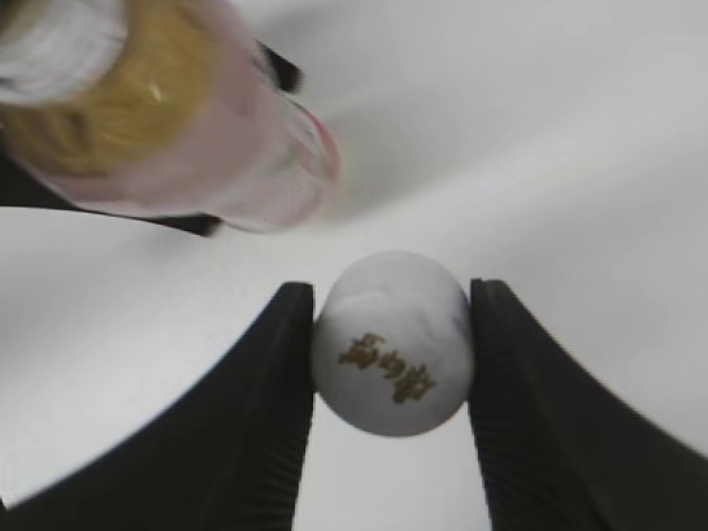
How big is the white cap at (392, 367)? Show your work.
Actual size ≈ 3.0 cm
Edges: (392, 253), (392, 435)
Size in the image = 435 − 253 = 182 px
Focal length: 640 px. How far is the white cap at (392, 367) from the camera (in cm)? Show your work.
Distance = focal length × actual size ÷ size in the image = 640 × 3.0 ÷ 182 = 10.5 cm
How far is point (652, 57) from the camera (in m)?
0.40
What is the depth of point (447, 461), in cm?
34.4
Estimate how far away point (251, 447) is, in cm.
7.1
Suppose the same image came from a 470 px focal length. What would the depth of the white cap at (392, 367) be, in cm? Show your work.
Distance = focal length × actual size ÷ size in the image = 470 × 3.0 ÷ 182 = 7.7 cm
